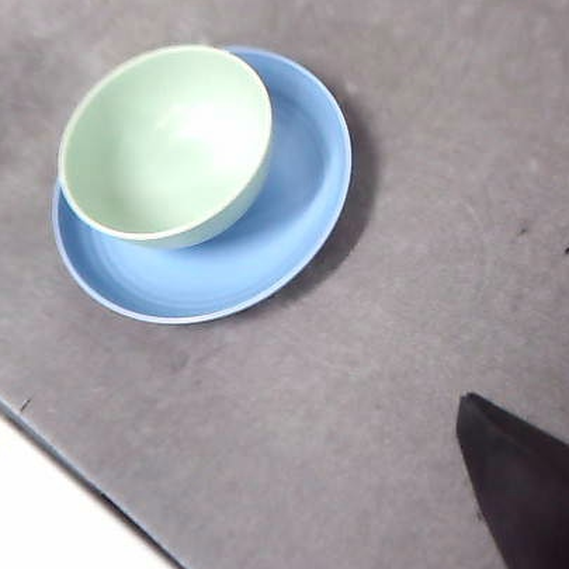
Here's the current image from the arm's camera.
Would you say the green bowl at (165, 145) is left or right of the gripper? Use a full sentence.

Compared with the jaws, the green bowl at (165, 145) is off to the left.

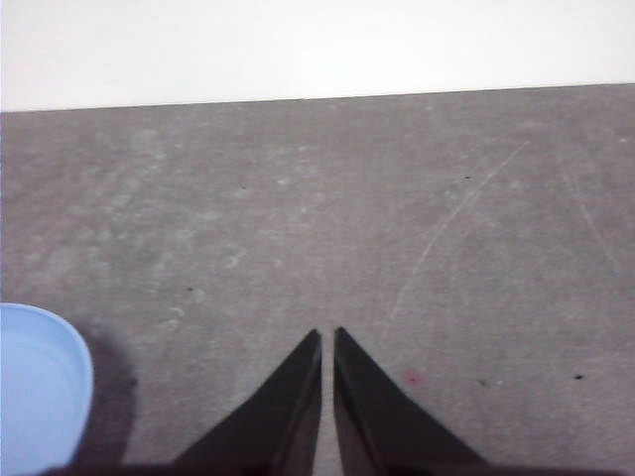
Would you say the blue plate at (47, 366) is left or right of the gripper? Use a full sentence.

Compared with the jaws, the blue plate at (47, 366) is off to the left.

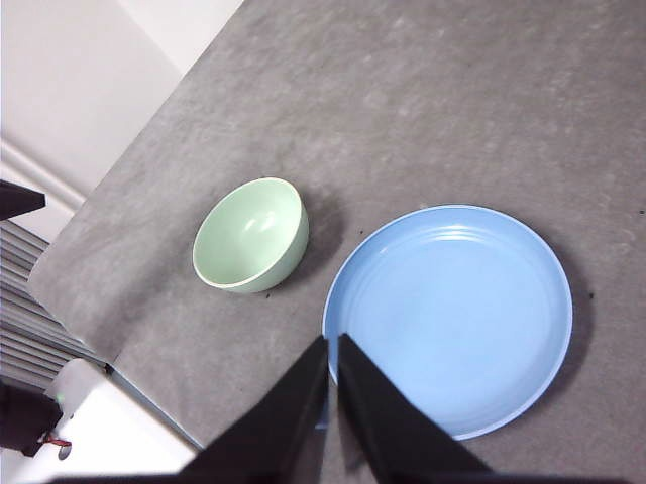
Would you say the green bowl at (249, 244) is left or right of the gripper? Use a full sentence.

Compared with the jaws, the green bowl at (249, 244) is off to the left.

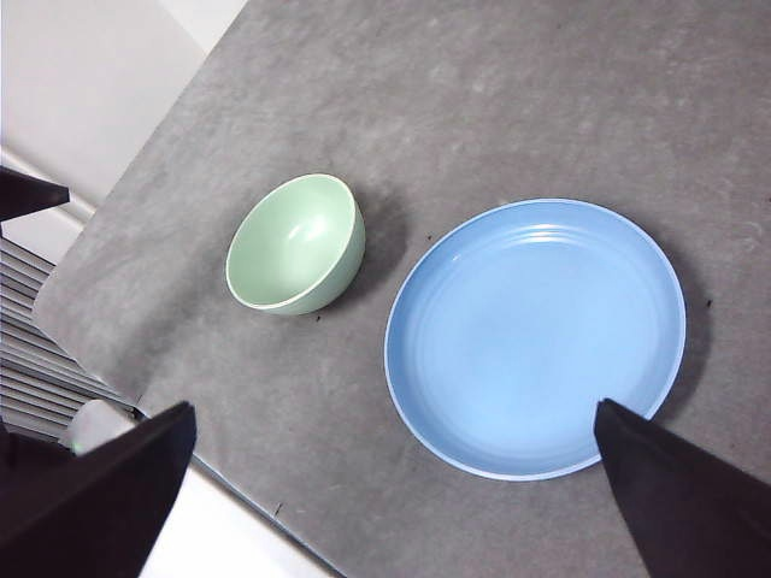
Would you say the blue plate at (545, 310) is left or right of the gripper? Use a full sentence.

Compared with the jaws, the blue plate at (545, 310) is off to the right.

